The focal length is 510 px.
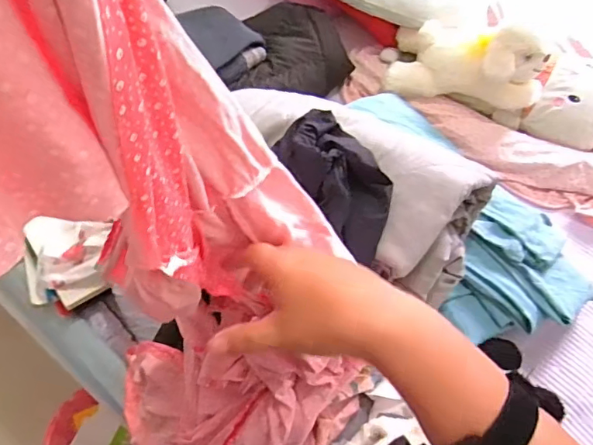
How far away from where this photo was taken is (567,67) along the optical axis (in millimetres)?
983

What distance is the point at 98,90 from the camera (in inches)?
7.88

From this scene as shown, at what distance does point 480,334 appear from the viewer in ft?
2.261

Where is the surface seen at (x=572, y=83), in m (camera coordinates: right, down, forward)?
(0.522, -0.263, 0.957)

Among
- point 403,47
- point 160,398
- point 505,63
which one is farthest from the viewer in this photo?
point 403,47

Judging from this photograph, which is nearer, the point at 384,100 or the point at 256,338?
the point at 256,338

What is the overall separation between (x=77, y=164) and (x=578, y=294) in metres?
0.727

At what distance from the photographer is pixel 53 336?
0.806 meters

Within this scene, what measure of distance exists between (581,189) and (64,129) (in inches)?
37.14

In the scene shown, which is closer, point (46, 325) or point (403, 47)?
point (46, 325)

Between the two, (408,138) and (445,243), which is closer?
(445,243)

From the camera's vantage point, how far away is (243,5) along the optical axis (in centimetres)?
117.0

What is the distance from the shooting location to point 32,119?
185 millimetres

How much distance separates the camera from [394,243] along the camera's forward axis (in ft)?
1.911

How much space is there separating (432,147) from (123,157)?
533 mm

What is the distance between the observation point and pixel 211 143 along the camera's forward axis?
0.306 meters

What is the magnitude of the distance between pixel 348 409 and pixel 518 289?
0.286 metres

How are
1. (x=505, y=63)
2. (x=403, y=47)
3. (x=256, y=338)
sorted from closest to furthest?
(x=256, y=338), (x=505, y=63), (x=403, y=47)

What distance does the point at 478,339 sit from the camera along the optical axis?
68.6cm

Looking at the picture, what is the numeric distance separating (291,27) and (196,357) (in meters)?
0.634

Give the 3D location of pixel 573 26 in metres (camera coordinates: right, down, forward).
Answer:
(0.588, -0.416, 1.076)

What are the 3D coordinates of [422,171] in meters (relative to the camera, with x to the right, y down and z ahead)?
(0.153, -0.061, 0.613)

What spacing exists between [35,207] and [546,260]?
0.692 meters
